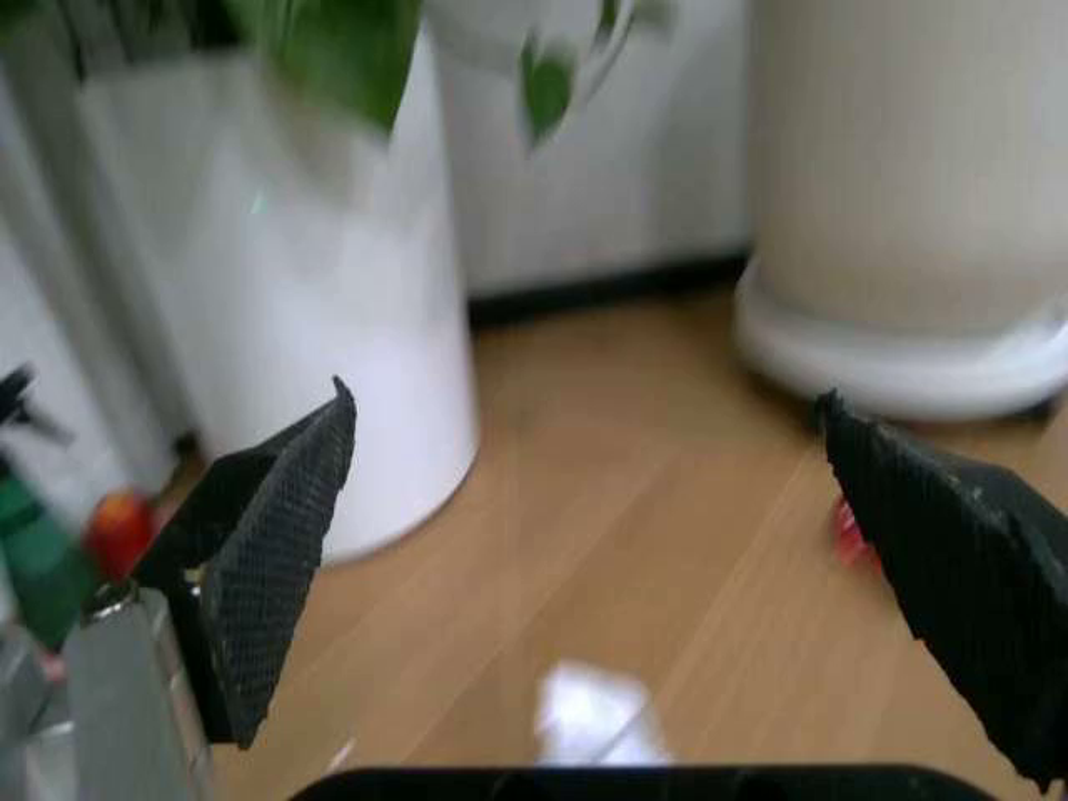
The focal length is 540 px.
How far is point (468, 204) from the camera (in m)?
1.00
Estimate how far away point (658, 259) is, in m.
1.04
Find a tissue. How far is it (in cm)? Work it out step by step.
Pixel: (593, 710)
Endpoints: (538, 713), (651, 713)
Span in the image = 651 - 538 = 113 px
Real span ≈ 9.0 cm
Depth = focal length · real span / span in the image = 540 · 9.0 / 113 = 43.0 cm
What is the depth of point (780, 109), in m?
0.65
